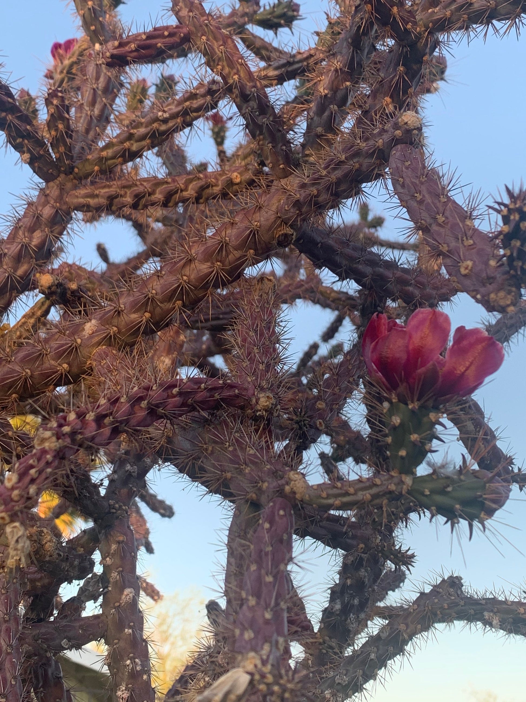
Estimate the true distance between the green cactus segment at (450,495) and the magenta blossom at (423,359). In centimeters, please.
4.6 cm
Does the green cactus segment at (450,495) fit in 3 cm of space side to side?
yep
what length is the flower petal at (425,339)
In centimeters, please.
2.7 cm
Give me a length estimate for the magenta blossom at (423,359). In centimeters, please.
4.8 cm
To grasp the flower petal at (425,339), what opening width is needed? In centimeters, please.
1.4 cm
